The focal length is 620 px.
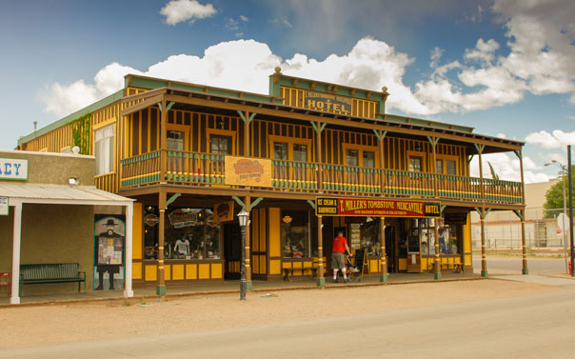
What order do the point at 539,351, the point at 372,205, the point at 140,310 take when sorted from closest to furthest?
the point at 539,351, the point at 140,310, the point at 372,205

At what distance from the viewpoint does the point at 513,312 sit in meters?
13.5

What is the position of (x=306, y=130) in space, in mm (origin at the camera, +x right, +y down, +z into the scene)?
(684, -1789, 22797)

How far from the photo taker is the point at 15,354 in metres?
9.05

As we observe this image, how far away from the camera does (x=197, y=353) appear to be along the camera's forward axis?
29.2 ft

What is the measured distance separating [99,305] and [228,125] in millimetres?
7911

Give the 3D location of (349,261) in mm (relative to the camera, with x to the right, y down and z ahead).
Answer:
(2353, 3089, 23344)

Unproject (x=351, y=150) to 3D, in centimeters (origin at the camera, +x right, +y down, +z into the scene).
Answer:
(251, -112, 2420)

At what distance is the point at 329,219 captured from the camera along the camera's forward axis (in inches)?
954

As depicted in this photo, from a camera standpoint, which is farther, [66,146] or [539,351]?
[66,146]

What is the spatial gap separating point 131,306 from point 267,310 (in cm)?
335

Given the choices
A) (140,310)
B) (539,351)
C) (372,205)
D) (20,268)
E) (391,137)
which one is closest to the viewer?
(539,351)

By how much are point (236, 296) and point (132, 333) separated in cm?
598

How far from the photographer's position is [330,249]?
24.2 meters

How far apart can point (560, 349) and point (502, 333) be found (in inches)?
61.0

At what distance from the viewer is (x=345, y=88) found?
80.1ft

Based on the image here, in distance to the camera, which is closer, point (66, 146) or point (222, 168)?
point (222, 168)

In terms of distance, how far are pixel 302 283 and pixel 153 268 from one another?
16.3ft

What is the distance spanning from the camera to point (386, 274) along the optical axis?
21.1m

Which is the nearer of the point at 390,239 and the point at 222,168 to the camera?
the point at 222,168

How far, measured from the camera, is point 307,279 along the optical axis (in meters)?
22.1

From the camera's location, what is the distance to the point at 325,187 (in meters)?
20.4

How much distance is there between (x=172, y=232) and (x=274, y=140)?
16.0 feet
